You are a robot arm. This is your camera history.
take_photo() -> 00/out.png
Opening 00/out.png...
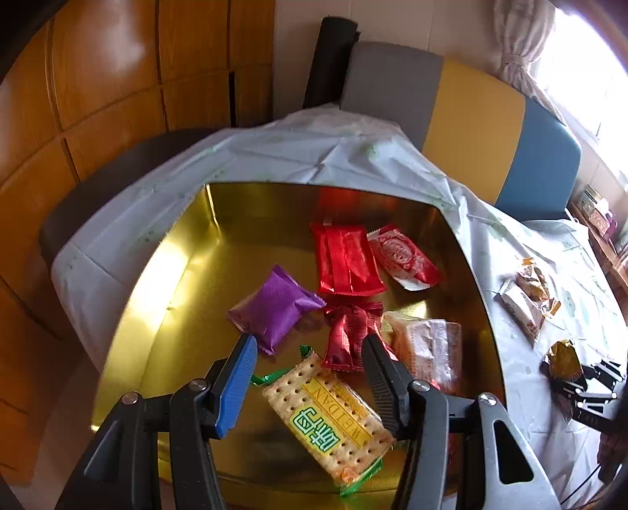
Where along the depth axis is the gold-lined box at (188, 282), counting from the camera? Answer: 21.7 cm
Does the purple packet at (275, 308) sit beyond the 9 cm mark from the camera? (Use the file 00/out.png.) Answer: yes
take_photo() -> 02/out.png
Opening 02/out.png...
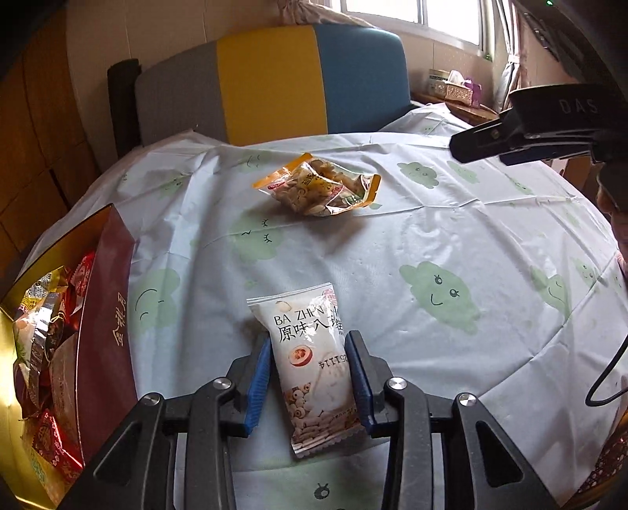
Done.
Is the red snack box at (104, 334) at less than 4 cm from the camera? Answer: no
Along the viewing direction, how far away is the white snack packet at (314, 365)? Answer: 10.3 cm
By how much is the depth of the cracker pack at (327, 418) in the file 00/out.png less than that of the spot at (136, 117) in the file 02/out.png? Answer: 53.8 cm
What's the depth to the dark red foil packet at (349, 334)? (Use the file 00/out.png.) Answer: 16.3 cm
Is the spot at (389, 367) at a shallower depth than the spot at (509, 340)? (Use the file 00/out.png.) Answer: yes
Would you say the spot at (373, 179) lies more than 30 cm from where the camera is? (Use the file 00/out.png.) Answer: yes
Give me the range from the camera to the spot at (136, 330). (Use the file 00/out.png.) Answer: 15.0 cm
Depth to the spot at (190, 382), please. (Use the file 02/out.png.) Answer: 11.2 cm
